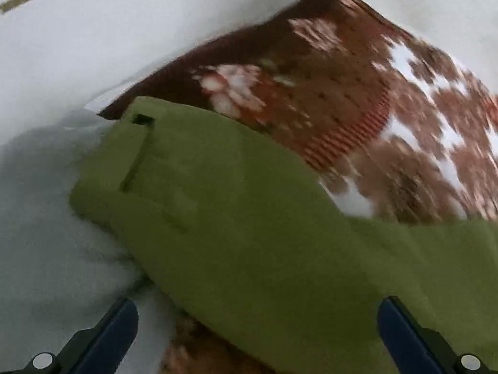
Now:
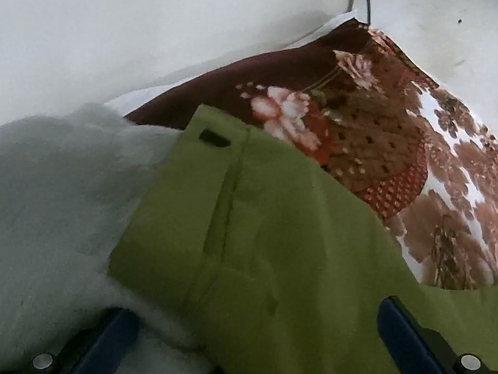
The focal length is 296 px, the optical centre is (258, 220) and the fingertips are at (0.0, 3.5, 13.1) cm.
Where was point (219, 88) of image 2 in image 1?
[173, 75]
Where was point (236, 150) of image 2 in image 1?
[159, 125]
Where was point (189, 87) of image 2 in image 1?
[149, 80]
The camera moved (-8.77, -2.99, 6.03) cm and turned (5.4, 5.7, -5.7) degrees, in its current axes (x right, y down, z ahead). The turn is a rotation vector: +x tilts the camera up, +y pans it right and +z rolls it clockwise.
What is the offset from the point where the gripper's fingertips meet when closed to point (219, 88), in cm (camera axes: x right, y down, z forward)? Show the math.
Match in image 1: (173, 75)
Lens distortion: too large to triangulate
Depth ≈ 29.5 cm
Right of the camera ≈ -4.2 cm
Down from the camera ≈ -14.3 cm
From the fingertips = (right, down, depth) - fingertips = (-4.2, -14.3, 29.5) - (0.0, 3.5, 13.1) = (-4.2, -17.8, 16.4) cm
Between the fingers? no
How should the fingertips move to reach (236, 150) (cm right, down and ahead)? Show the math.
Match in image 1: (159, 125)
Lens distortion: too large to triangulate
Depth ≈ 17.8 cm
Right of the camera = (x - centre x) · depth / focal length = (236 - 258) · 17.8 / 296 = -1.3 cm
Down from the camera = (y - centre y) · depth / focal length = (150 - 220) · 17.8 / 296 = -4.2 cm
From the fingertips = (right, down, depth) - fingertips = (-1.3, -4.2, 17.8) - (0.0, 3.5, 13.1) = (-1.3, -7.7, 4.7) cm
Between the fingers? no
